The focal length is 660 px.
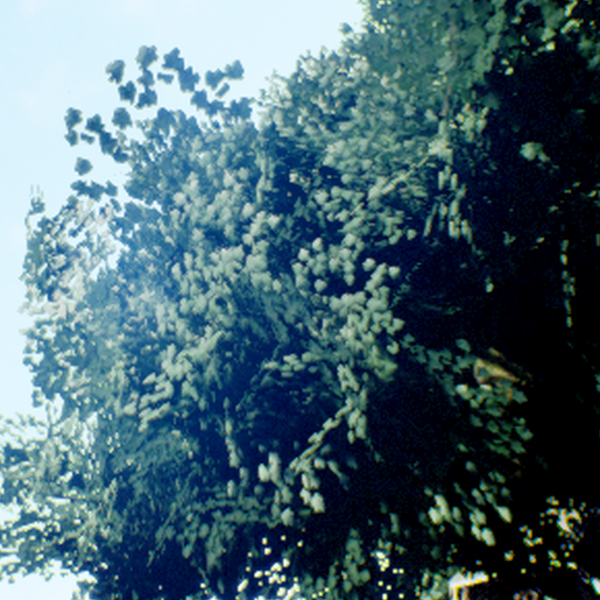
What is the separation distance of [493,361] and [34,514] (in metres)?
7.46

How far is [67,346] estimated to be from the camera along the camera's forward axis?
9882 mm

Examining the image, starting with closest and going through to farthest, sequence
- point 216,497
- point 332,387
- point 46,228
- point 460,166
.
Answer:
point 332,387
point 460,166
point 216,497
point 46,228

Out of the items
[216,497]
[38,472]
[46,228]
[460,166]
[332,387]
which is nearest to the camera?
[332,387]

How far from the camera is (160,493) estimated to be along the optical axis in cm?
1133

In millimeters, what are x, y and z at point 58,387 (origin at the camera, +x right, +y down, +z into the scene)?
(-3778, 1396, 10150)

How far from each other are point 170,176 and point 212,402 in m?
3.46

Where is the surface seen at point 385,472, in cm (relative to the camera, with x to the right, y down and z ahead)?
(83, 178, 768)

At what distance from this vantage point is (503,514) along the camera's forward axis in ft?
23.0

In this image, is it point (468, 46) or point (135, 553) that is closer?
point (468, 46)

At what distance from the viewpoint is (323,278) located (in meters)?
9.35

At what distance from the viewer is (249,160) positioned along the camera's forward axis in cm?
929

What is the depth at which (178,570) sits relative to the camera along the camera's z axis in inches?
438

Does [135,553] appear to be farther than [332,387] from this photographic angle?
Yes

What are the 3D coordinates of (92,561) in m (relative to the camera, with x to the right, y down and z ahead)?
(-3.59, 4.44, 11.53)

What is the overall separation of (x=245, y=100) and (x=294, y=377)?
4192mm

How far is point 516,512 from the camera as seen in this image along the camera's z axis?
1392 centimetres

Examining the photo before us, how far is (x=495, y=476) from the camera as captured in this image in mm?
7786

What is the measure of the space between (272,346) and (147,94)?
4.47 meters

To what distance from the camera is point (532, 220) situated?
28.1 ft

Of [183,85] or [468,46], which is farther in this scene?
[183,85]

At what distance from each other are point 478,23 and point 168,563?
912cm

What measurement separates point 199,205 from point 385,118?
261 cm
